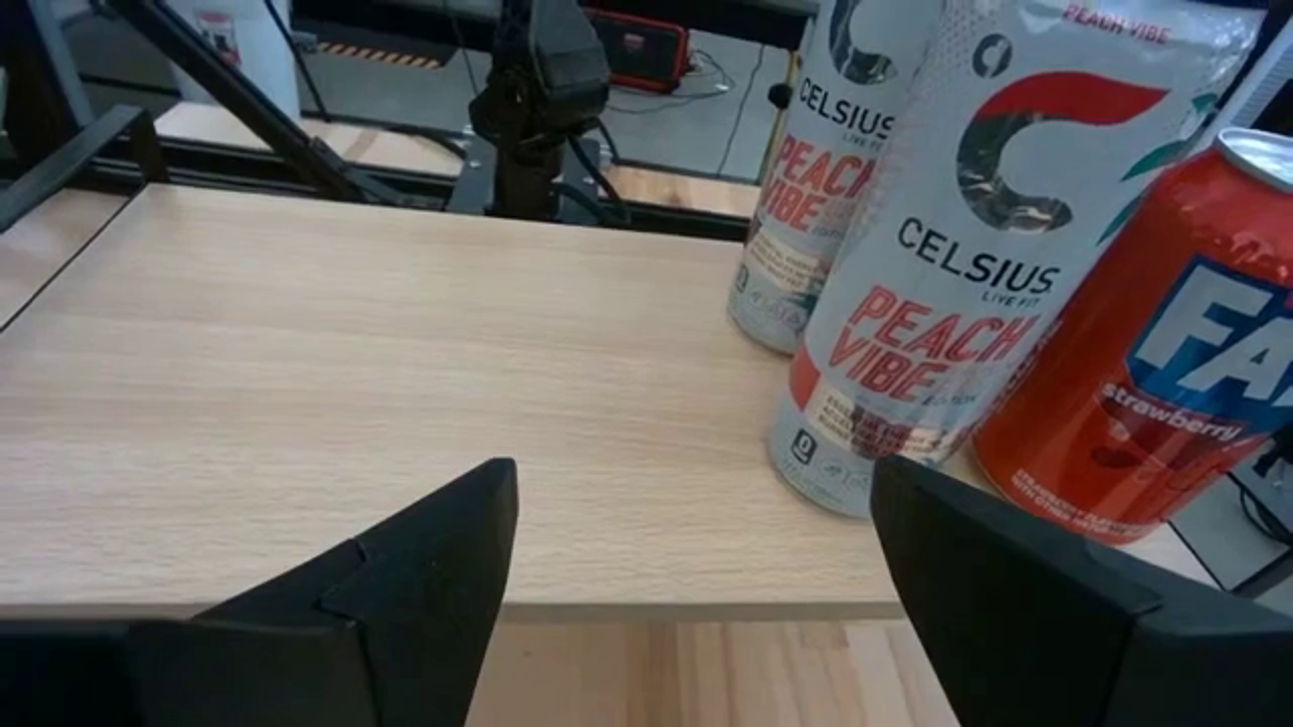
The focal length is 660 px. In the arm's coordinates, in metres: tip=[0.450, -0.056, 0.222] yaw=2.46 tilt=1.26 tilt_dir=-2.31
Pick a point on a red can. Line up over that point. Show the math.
Red can: at (1152, 396)
Where the gripper would land: (627, 691)
Offset right in the picture ≈ 0.132 m
Offset up in the picture ≈ 0.058 m
Picture right, in the arm's axes = (cos(yaw), sin(yaw)) = (cos(2.46), sin(2.46)) = (-0.777, 0.630)
Picture up, in the arm's axes = (-sin(yaw), cos(yaw)) = (-0.630, -0.777)
Move = offset right * picture right + offset up * picture up = 0.132 * (-0.777, 0.630) + 0.058 * (-0.630, -0.777) = (-0.139, 0.038) m
Goal = tip + move = (0.450, -0.056) + (-0.139, 0.038) = (0.311, -0.018) m
Length of the move = sqrt((-0.139)^2 + 0.038^2) = 0.144 m
Lined up to begin with (within 0.02 m)? 0.144 >= 0.02, so no
